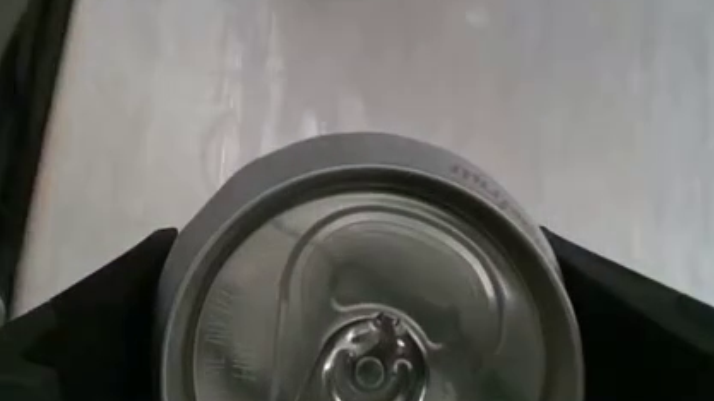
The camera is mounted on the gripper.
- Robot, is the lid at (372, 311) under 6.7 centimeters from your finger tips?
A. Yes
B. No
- A. Yes
